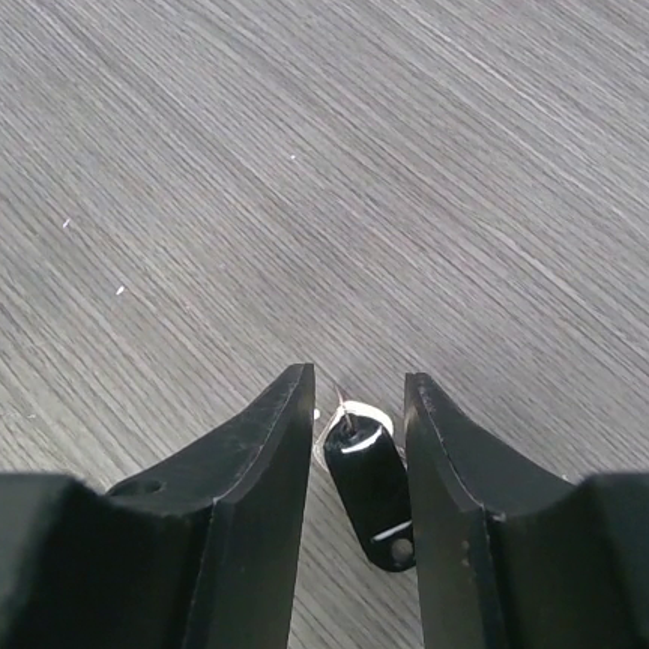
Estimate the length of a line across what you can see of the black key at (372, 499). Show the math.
Physical span ≈ 5.4 cm
Edges: (344, 399), (393, 571)
Span in the image = √((393 - 344)² + (571 - 399)²) = 179 px
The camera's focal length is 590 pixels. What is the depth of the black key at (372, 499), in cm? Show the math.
Depth = focal length × physical span / span in the image = 590 × 5.4 / 179 = 17.8 cm
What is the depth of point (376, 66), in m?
0.23
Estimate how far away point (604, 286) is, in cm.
20.1
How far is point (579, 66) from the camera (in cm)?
22.8
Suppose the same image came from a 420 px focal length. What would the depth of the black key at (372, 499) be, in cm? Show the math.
Depth = focal length × physical span / span in the image = 420 × 5.4 / 179 = 12.7 cm
